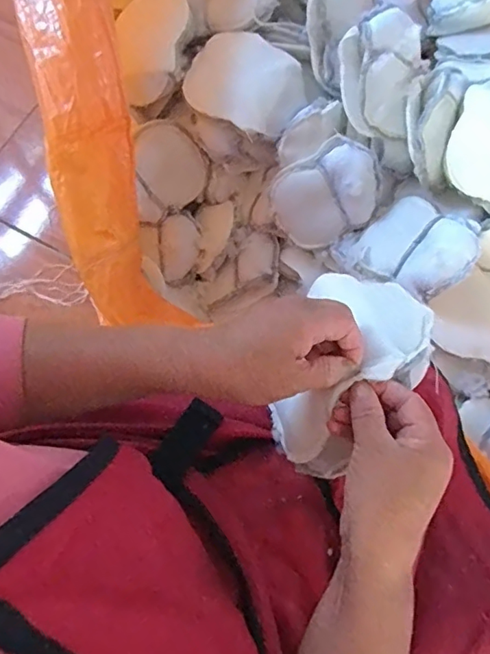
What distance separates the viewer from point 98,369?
1.167 ft

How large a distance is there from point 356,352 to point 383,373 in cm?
2.5

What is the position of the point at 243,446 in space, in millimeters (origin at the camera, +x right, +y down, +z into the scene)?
(-1, 107, 477)

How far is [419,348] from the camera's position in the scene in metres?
0.395

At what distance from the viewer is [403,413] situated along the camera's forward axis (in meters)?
0.369

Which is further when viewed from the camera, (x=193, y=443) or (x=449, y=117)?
(x=449, y=117)

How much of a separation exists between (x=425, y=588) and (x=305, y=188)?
536mm

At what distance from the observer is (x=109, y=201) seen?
662mm

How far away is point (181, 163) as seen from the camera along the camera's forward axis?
834mm

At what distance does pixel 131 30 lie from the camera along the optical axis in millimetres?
821

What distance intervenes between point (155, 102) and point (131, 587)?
73.8cm

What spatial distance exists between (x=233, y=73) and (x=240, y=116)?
7.5 cm

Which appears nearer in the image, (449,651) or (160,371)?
(160,371)

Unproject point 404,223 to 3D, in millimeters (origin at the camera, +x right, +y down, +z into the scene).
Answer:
(229, -148, 732)

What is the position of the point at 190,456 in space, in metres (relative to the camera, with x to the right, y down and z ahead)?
(-0.045, 0.109, 0.450)

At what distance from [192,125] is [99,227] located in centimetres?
26.2

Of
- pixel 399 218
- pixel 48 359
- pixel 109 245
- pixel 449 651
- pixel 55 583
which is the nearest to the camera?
pixel 55 583

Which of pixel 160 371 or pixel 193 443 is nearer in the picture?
pixel 160 371

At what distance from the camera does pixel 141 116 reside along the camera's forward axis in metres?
0.832

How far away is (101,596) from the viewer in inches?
9.41

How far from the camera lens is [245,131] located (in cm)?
75.3

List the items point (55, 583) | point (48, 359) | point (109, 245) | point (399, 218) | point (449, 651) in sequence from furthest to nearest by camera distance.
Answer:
point (399, 218) > point (109, 245) > point (449, 651) > point (48, 359) > point (55, 583)

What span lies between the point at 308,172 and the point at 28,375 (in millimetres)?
536
